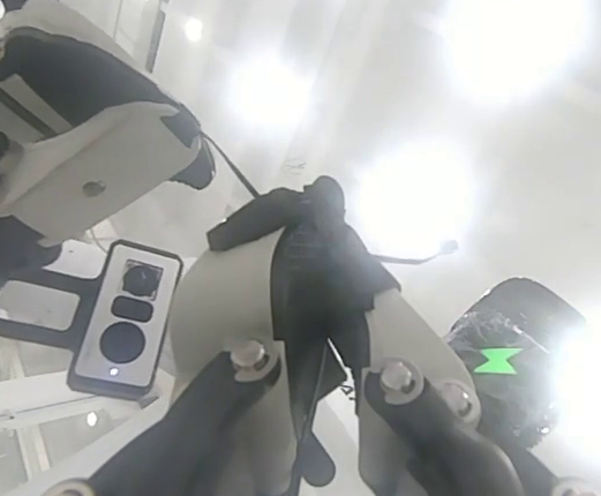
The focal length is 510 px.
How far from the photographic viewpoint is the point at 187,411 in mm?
86

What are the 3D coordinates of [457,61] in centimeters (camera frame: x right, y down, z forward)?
(109.6, -128.9, 347.5)

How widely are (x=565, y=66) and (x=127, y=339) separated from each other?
11.204 feet

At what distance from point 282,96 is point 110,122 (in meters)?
4.877

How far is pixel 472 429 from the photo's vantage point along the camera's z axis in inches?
3.25

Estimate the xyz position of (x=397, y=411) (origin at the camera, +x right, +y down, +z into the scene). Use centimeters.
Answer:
(1.7, 2.7, 8.5)

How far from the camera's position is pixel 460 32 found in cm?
344.6

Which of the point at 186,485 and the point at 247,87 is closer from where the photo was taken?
the point at 186,485

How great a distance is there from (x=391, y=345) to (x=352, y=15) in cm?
443.4

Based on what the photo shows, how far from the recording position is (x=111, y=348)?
225 millimetres

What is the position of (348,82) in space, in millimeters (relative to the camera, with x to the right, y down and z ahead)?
(410, -1349, 4147)

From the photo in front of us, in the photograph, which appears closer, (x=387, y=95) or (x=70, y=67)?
(x=70, y=67)

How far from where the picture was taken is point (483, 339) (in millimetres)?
567

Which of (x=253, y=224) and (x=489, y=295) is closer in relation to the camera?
(x=253, y=224)

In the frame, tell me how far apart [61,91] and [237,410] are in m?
0.093

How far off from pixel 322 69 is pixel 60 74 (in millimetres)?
4452

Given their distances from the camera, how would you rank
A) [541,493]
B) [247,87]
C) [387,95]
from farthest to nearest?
[247,87] > [387,95] > [541,493]

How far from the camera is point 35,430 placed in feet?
15.135

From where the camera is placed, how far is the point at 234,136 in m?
5.234

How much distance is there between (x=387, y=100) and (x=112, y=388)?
12.887ft

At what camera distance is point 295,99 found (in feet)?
15.462

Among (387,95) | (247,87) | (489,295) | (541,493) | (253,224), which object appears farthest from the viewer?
(247,87)

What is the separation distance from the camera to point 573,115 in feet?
9.711
